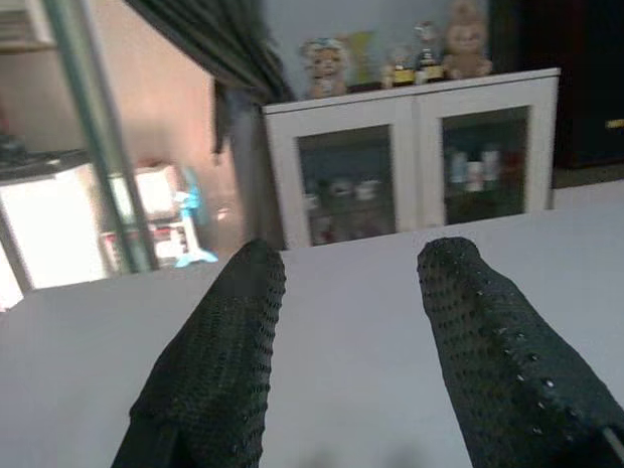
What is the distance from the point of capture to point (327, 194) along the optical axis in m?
1.03

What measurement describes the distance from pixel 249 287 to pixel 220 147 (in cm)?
128.9

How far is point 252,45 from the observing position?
1.15 m

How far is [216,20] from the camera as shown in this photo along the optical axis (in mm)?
1124

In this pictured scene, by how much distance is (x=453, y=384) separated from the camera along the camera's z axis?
82 mm

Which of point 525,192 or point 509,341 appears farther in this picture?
point 525,192

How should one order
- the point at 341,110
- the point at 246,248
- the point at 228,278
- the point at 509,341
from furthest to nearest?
1. the point at 341,110
2. the point at 246,248
3. the point at 228,278
4. the point at 509,341

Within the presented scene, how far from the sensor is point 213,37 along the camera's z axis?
1.14m

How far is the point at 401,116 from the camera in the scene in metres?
0.96

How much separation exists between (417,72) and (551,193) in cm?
49.0

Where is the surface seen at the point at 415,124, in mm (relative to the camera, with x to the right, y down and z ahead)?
(243, -259, 968)

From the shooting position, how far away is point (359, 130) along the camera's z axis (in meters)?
0.97

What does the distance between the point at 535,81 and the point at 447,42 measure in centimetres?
32.4

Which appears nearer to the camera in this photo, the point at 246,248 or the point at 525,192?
the point at 246,248

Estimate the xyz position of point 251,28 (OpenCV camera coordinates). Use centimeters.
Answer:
(-17.0, -56.9, 113.6)

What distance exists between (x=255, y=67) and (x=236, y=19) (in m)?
0.13

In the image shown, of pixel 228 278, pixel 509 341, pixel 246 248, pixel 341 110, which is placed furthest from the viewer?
pixel 341 110

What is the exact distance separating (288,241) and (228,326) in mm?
973

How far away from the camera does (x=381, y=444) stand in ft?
0.81

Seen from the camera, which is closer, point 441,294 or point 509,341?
point 509,341

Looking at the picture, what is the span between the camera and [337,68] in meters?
1.14

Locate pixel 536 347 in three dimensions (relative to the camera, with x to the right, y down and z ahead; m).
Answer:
(0.033, 0.017, 0.060)

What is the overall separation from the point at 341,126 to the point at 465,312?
0.93 m
